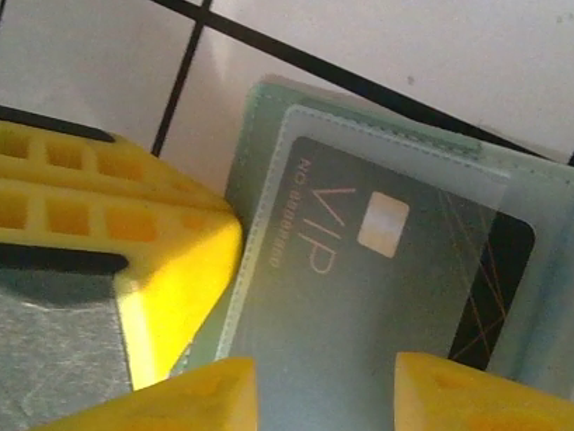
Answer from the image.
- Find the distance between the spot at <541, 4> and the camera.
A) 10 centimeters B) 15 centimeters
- A)
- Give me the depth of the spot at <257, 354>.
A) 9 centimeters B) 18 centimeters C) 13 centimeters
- C)
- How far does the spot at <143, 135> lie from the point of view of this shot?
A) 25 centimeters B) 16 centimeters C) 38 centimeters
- B)
